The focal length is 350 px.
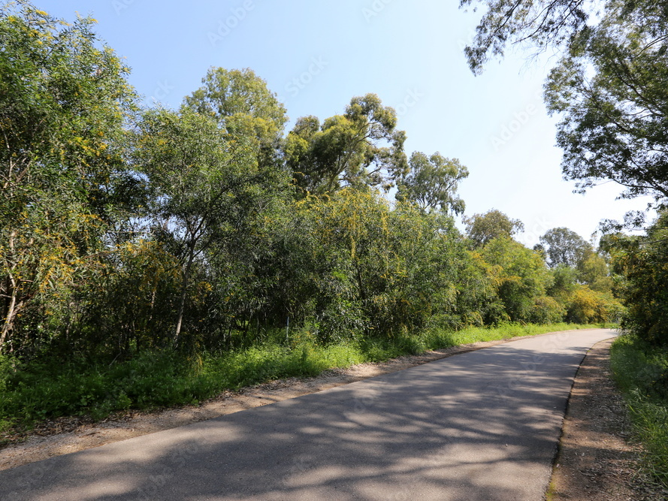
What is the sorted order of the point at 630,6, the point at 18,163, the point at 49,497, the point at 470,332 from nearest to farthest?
the point at 49,497, the point at 18,163, the point at 630,6, the point at 470,332

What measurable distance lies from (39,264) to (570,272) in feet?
140

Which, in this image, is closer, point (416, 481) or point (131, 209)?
point (416, 481)

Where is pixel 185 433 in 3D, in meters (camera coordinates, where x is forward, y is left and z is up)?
(4.25, 1.81, -2.23)

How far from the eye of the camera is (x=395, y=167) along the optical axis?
2472cm

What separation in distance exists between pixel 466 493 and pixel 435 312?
1126cm

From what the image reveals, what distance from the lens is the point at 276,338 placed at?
899 centimetres

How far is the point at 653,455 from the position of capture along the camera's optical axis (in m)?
3.62

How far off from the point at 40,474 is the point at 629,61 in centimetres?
1304

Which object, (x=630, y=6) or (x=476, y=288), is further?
(x=476, y=288)

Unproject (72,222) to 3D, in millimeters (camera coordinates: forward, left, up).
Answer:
(5671, 4276, 456)

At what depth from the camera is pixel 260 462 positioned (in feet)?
11.5

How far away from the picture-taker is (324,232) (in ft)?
34.3

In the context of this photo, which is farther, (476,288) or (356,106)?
(356,106)

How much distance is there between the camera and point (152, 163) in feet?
23.1

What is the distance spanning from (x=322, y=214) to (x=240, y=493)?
849 cm

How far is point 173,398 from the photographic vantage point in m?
5.38

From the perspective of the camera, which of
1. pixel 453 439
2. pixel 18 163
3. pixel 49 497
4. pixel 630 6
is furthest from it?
pixel 630 6

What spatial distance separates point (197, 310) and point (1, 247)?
11.6 ft

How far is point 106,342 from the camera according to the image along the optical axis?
21.6 ft

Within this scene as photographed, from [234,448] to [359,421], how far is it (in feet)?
5.73

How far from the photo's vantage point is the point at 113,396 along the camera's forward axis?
512cm

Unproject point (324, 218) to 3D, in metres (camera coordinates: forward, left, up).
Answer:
(10.75, 0.28, 0.99)
